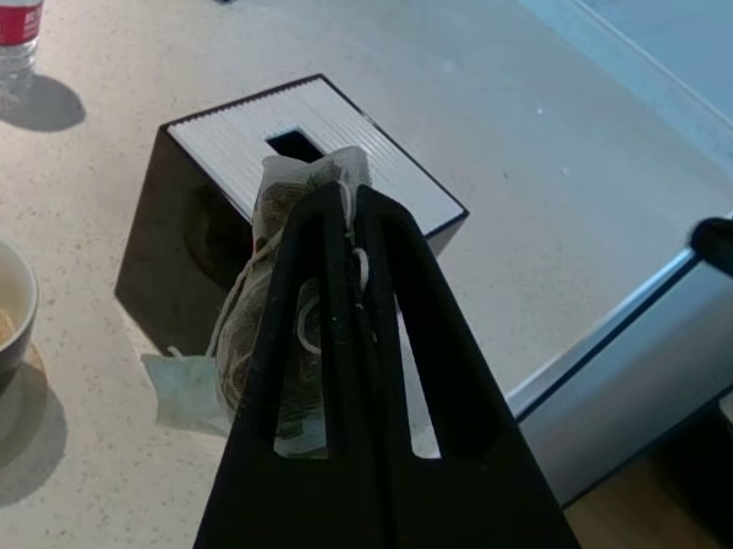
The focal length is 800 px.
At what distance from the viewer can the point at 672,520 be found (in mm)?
1647

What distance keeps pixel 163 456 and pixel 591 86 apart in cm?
70.5

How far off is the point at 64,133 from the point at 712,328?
0.793 meters

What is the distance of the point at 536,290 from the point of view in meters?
0.693

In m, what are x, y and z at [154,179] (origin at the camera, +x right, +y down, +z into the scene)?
(-0.119, -0.054, 0.434)

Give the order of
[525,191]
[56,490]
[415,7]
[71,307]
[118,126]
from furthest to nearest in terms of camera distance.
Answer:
[415,7], [525,191], [118,126], [71,307], [56,490]

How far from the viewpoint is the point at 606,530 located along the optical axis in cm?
155.3

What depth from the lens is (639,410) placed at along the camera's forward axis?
1.127 meters

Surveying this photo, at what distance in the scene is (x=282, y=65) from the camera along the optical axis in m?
0.748

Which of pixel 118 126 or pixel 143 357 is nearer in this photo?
pixel 143 357

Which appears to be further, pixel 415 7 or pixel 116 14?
pixel 415 7

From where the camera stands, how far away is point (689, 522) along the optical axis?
1669 millimetres

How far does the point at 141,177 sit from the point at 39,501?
0.863 feet

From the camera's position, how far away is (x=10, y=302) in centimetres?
40.7

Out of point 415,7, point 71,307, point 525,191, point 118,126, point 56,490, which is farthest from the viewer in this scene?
point 415,7

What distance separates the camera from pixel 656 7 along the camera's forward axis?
0.945 meters

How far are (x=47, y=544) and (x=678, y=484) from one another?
1.559m

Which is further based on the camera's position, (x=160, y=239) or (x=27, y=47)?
(x=27, y=47)

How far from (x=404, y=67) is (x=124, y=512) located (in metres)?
0.550

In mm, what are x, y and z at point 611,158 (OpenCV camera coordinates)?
(257, -125, 876)

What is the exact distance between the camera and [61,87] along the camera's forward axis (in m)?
0.617

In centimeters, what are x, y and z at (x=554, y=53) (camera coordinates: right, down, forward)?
(22.2, -26.7, 97.5)

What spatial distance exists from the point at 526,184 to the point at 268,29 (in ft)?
0.965
